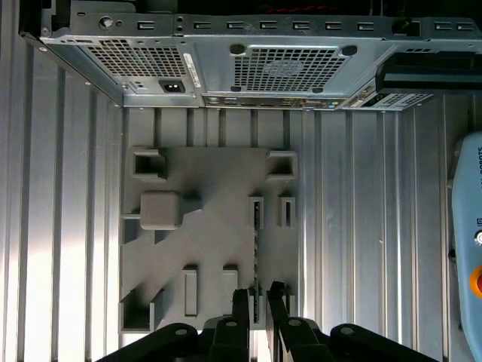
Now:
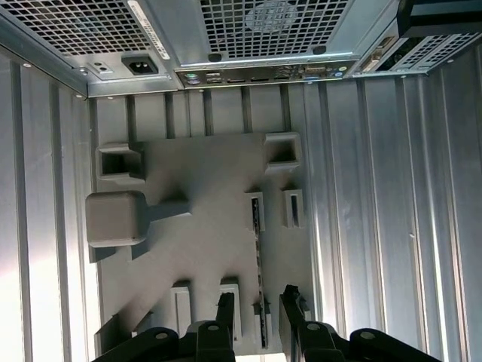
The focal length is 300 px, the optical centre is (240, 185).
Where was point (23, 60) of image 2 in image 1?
[85, 79]
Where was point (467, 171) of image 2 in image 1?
[428, 192]
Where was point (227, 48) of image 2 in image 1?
[246, 84]
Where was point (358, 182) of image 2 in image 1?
[341, 195]
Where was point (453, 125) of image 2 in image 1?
[420, 154]
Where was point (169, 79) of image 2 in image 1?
[192, 97]
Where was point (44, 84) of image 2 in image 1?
[85, 91]
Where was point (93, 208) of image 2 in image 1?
[147, 201]
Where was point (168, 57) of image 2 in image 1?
[199, 86]
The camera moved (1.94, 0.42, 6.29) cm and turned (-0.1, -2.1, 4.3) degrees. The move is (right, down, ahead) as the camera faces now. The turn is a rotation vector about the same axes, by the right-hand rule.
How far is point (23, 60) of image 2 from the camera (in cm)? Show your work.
Match in image 1: (85, 79)
Lens distortion: small
Corrected for the turn = (85, 79) rotated by (0.1, 2.1, -4.3) degrees = (91, 92)
Parallax in x = 91 - 23 = 68 px
Pixels from centre = 91 - 240 = -149 px
Depth = (focal length · move right - pixels from centre · move ahead) / parallax = (300 · 1.94 - (-149) · 6.29) / 68 = (582 - (-937.21)) / 68 = 1519.21 / 68 = 22.3 cm
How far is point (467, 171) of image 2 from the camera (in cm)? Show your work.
Match in image 1: (428, 192)
Lens distortion: small
Corrected for the turn = (428, 192) rotated by (0.1, 2.1, -4.3) degrees = (444, 177)
Parallax in x = 444 - 467 = -23 px
Pixels from centre = 444 - 240 = 204 px
Depth = (focal length · move right - pixels from centre · move ahead) / parallax = (300 · 1.94 - 204 · 6.29) / (-23) = (582 - 1283.16) / (-23) = -701.16 / (-23) = 30.5 cm
